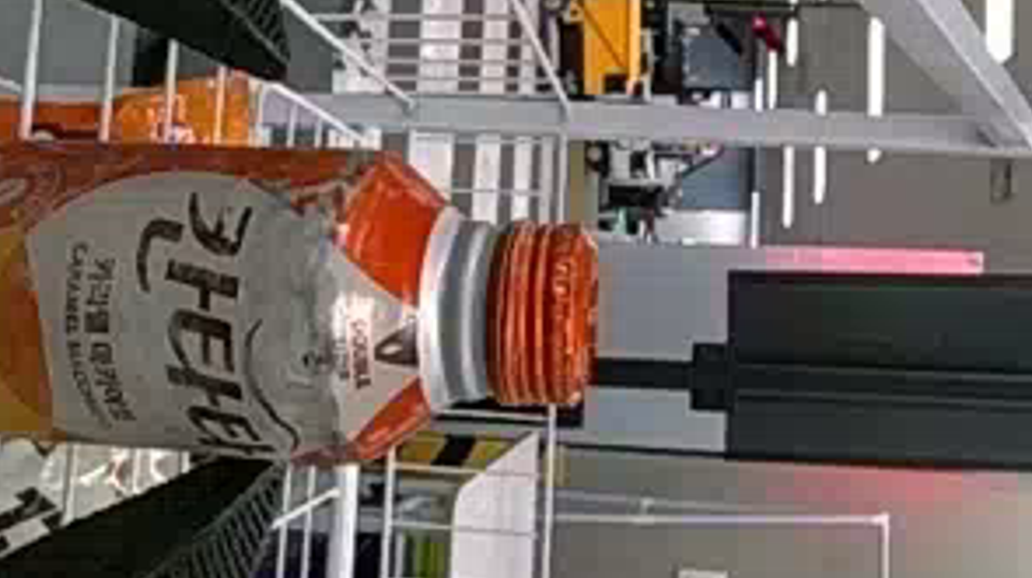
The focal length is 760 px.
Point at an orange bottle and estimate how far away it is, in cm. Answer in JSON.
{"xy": [243, 303], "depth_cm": 13.4}
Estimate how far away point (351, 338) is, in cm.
13.6
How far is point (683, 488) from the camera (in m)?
1.937
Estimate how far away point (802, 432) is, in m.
1.301
